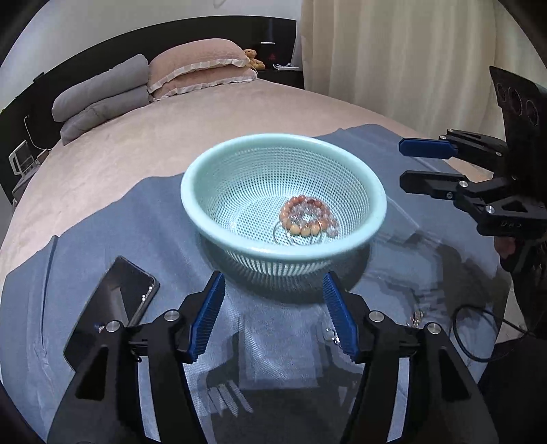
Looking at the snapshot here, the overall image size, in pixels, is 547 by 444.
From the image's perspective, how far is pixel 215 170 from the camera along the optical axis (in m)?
0.242

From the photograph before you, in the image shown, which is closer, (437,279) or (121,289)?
(121,289)

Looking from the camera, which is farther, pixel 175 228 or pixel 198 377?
pixel 175 228

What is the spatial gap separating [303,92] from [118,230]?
97.2cm

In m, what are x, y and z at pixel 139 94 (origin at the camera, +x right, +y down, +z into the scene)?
(-0.743, -0.716, 0.838)

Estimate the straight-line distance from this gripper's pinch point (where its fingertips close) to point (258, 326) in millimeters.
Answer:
72

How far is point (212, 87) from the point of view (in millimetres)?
1007

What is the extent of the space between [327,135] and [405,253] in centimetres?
32.9

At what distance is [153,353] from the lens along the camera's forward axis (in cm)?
5.2

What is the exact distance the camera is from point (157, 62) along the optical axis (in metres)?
0.861

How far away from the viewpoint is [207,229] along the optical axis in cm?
14.9

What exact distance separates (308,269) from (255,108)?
0.607 meters

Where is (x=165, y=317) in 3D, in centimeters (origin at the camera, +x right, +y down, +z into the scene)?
(-4.3, 3.8, 7.1)

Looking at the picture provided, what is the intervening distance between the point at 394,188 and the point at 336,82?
1337 millimetres

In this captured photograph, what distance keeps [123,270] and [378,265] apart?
29.8 cm

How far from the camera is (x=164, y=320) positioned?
0.227 feet

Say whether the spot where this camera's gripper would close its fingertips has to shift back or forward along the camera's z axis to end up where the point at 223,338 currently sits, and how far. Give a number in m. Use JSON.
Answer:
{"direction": "forward", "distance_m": 0.032}

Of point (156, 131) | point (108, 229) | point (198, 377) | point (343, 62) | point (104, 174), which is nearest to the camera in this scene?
point (198, 377)

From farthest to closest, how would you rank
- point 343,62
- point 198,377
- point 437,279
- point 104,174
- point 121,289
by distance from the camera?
point 343,62 → point 104,174 → point 437,279 → point 121,289 → point 198,377

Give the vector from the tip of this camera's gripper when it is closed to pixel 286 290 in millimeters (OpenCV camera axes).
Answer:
(14, 33, 71)

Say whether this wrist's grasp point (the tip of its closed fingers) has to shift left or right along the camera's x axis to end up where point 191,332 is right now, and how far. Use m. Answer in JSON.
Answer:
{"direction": "left", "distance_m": 0.030}

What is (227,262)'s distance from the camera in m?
0.216

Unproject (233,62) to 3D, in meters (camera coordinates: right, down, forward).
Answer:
(-0.244, -0.984, 1.005)

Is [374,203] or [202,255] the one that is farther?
[202,255]

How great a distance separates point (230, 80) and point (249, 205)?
1.197 m

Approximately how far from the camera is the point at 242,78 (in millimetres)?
1093

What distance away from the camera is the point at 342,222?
10.09 inches
